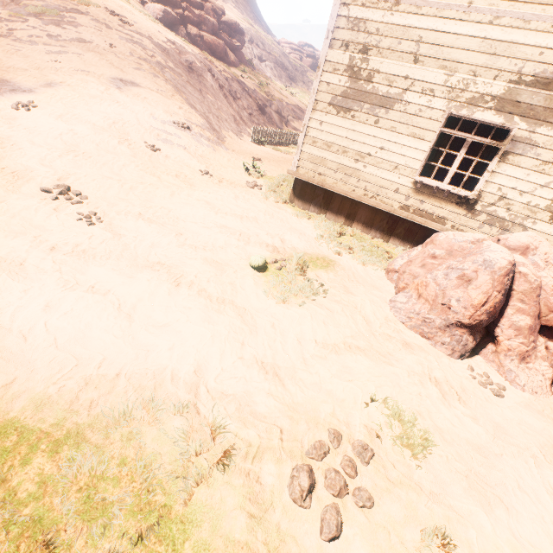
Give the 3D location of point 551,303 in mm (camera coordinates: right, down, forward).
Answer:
(4366, 432, 4387)

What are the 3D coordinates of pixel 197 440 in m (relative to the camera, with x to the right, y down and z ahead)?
(-0.68, 1.40, 2.37)

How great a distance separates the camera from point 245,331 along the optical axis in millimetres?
3756

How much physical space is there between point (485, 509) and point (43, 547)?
11.6ft

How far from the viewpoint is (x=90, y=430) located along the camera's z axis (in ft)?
7.69

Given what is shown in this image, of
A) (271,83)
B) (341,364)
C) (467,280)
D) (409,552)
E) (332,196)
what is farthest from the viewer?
(271,83)

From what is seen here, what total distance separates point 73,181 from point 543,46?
9789mm

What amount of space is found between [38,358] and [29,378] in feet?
0.76

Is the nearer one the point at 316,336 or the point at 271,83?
the point at 316,336

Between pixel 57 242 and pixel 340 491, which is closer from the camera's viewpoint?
pixel 340 491

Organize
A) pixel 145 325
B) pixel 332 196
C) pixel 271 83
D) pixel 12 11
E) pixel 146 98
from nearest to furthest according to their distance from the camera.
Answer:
pixel 145 325
pixel 332 196
pixel 146 98
pixel 12 11
pixel 271 83

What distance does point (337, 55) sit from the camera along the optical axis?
22.3 ft

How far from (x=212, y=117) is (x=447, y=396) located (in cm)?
1741

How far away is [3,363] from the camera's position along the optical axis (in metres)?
2.64

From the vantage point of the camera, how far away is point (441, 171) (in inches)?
419

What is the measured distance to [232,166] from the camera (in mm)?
11422

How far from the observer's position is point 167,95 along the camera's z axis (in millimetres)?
12727

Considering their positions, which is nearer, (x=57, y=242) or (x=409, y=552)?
(x=409, y=552)

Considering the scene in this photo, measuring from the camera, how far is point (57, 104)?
8953mm

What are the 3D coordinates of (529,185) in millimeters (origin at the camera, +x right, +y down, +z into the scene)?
(5449, -1965, 5961)

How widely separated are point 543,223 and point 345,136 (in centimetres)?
495

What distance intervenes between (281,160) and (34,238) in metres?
13.2

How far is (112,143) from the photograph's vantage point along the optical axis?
27.4 ft
